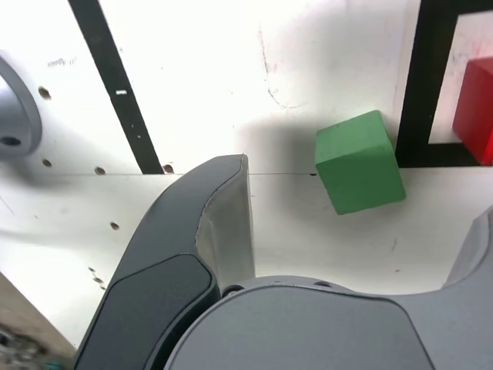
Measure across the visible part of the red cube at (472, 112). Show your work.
Physical size ≈ 4.8 cm
Opposite edges: (472, 60), (472, 155)
Size in the image = 155 - 60 = 95 px
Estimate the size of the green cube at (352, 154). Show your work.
Physical size ≈ 5.3 cm
Opposite edges: (342, 123), (371, 207)
Size in the image = √((371 - 342)² + (207 - 123)²) = 89 px
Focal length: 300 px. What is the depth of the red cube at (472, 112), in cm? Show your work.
Distance from the camera = focal length · physical size / size in the image = 300 · 4.8 / 95 = 15.2 cm
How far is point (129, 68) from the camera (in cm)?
19.3
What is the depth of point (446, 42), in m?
0.152
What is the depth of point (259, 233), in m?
0.263
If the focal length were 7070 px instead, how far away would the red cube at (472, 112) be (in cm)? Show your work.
Distance from the camera = focal length · physical size / size in the image = 7070 · 4.8 / 95 = 357.2 cm
